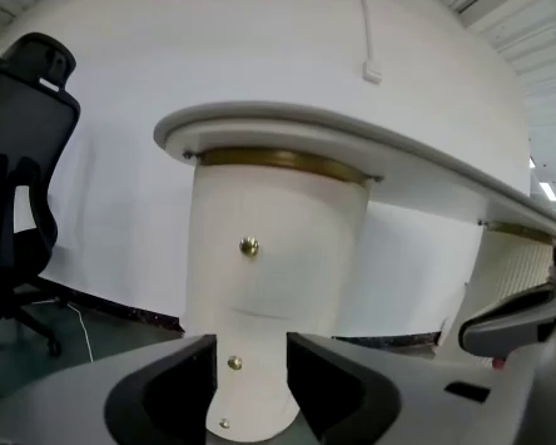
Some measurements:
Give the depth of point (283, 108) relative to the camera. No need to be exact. 169 millimeters
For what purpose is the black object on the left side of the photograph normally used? Sitting, typically at a desk.
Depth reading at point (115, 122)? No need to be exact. 598 millimeters
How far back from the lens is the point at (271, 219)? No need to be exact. 243 millimeters
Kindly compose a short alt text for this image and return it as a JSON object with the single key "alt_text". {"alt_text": "Low view of a white table with a curved base and gold-coloured trim, beside a black office chair, with dark gripper fingers in the foreground."}
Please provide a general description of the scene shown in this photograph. The photograph shows a white surface with a rounded end, supported by a curved white base that has a gold-coloured band at the top and round metallic studs down its front. A black office chair stands to the left on a dark green floor, and a plain white wall forms the background. The dark fingers of a gripper are visible at the bottom of the view.
